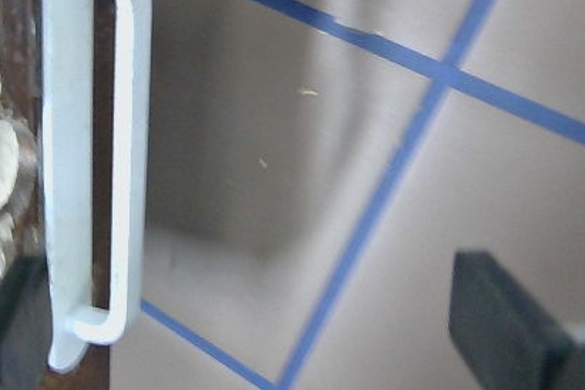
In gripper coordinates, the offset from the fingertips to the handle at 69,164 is 5.8 cm left, 0.3 cm up and 7.1 cm forward.
